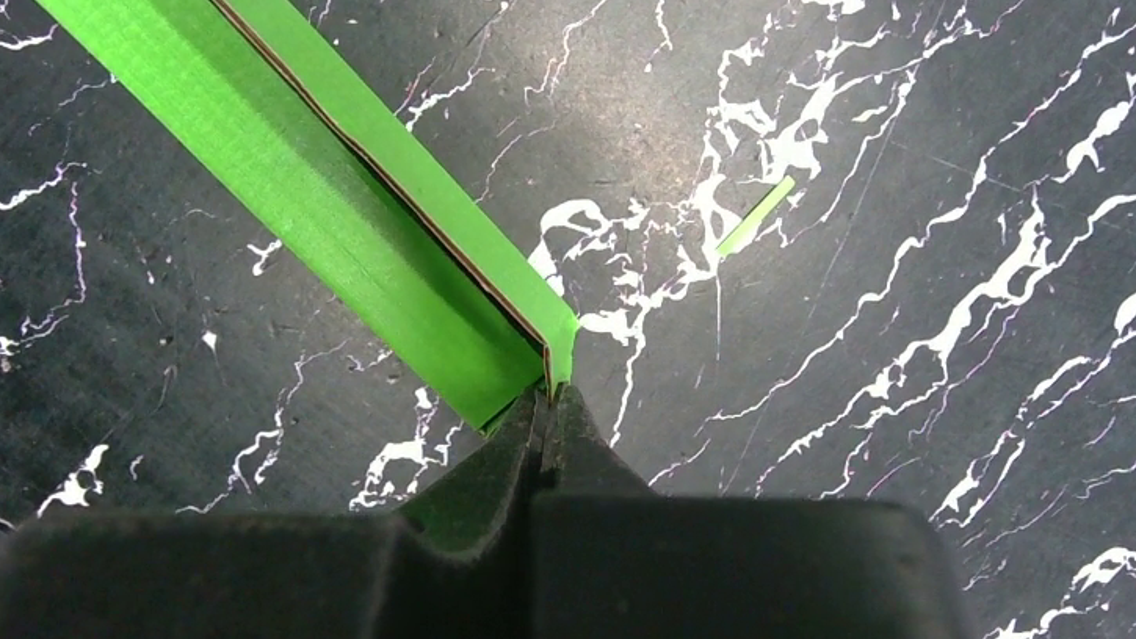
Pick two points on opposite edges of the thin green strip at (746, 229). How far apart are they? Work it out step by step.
Actual size ≈ 3.6 cm
Opposite edges: (721, 257), (794, 179)
Size in the image = √((794 − 721)² + (257 − 179)²) = 107 px
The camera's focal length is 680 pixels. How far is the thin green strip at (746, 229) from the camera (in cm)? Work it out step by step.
Depth = focal length × actual size ÷ size in the image = 680 × 3.6 ÷ 107 = 22.9 cm
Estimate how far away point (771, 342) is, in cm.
24.8
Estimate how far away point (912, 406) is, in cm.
26.5
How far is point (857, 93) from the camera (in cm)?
22.5
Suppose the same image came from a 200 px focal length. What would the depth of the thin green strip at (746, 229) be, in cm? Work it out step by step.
Depth = focal length × actual size ÷ size in the image = 200 × 3.6 ÷ 107 = 6.7 cm
